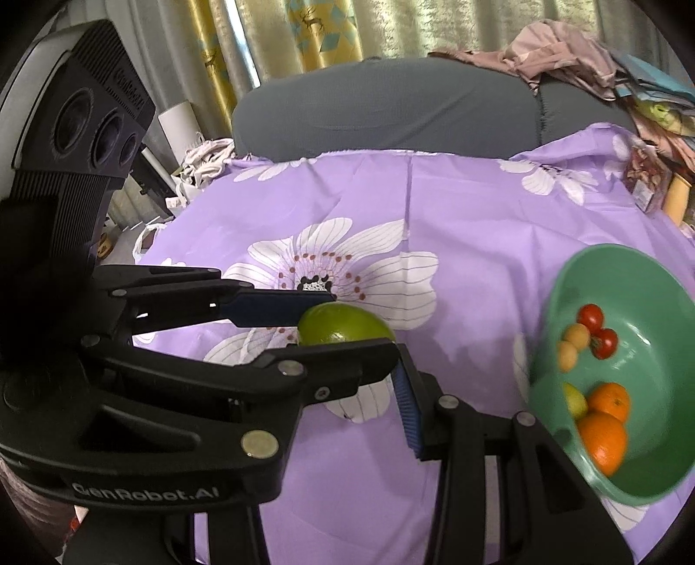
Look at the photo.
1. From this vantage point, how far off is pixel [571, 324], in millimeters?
About 170 mm.
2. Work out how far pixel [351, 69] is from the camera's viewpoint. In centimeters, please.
About 46.3 cm.
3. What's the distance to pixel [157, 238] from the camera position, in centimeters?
About 44.5 cm.
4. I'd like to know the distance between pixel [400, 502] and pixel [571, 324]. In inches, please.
About 7.7 in.
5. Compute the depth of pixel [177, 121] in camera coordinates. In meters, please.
About 0.799 m.
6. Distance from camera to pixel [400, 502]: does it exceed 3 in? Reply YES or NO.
YES.
